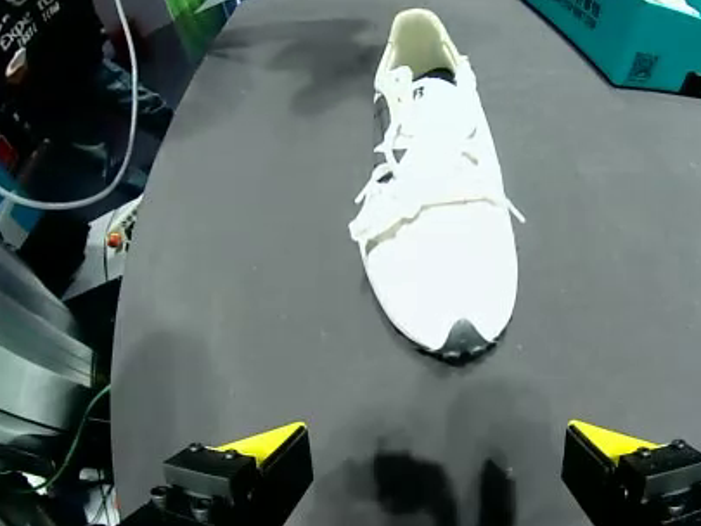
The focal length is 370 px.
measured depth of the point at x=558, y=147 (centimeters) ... 30.9
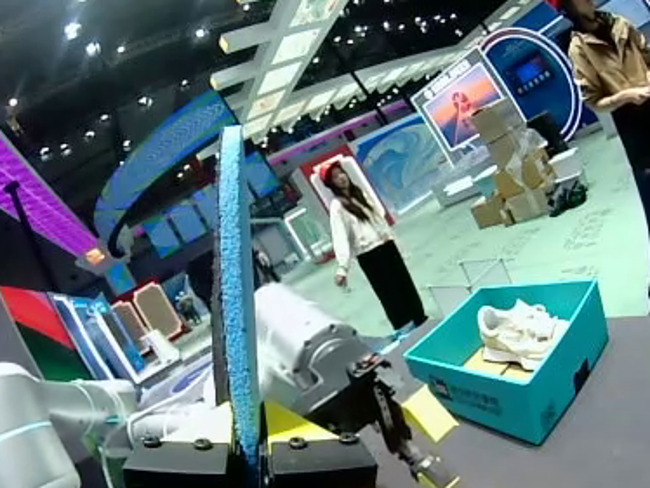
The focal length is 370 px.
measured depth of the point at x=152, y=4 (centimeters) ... 479.2
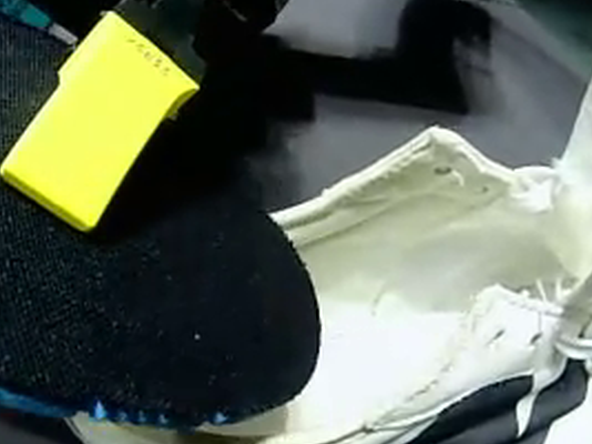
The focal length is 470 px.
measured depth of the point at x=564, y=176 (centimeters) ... 13.7
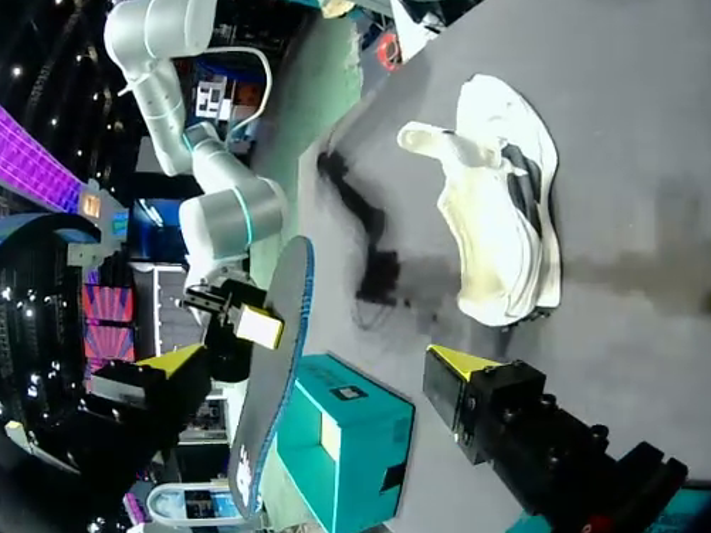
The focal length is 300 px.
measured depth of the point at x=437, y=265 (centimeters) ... 44.9
